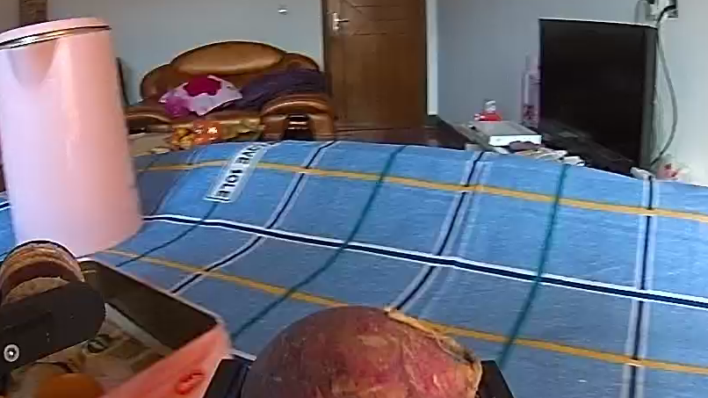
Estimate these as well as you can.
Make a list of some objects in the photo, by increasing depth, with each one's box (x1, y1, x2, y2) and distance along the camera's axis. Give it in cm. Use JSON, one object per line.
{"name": "black television", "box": [538, 19, 657, 167], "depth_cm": 164.0}
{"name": "pink and white pillow", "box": [160, 75, 242, 119], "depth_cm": 344.1}
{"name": "brown leather sofa", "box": [126, 40, 335, 140], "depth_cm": 375.4}

